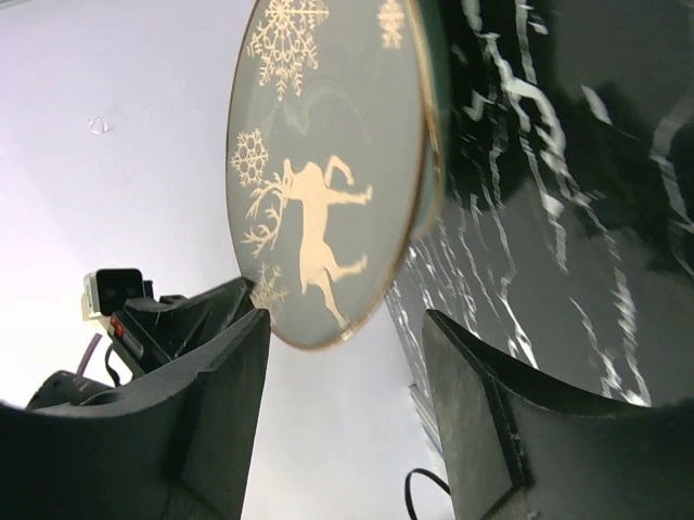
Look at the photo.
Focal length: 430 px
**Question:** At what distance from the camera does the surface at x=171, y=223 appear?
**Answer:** 619 millimetres

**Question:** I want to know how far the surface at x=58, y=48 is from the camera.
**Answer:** 566 millimetres

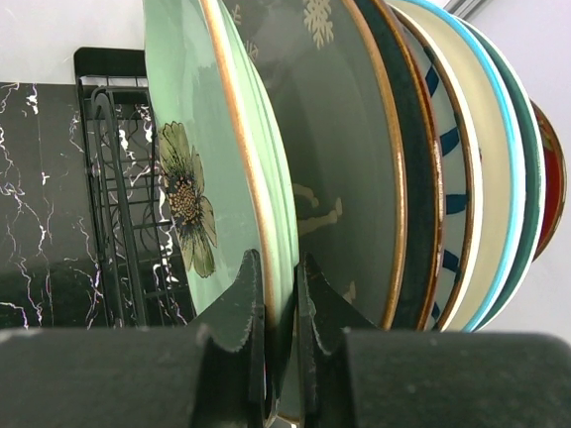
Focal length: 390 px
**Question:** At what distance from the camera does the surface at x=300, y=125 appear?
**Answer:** 158 millimetres

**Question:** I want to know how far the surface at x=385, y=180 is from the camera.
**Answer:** 118 millimetres

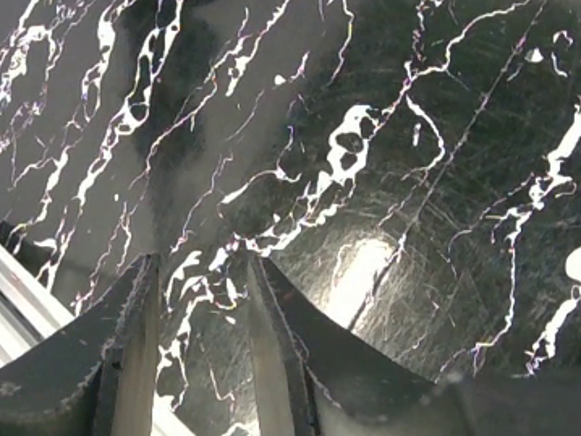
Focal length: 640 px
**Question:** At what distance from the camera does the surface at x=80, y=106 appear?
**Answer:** 445 millimetres

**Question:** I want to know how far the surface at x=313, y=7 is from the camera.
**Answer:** 374 millimetres

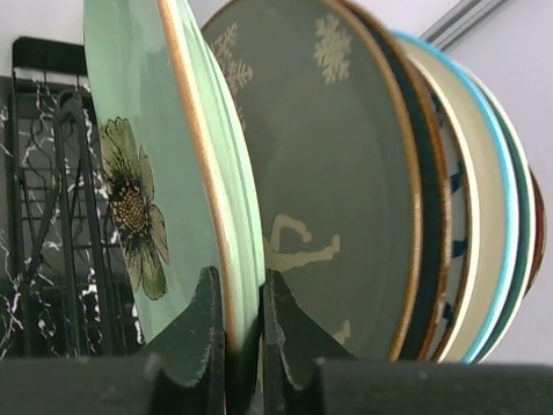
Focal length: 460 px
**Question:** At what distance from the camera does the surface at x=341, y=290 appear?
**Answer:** 167 millimetres

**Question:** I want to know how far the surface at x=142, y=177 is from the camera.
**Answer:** 211 millimetres

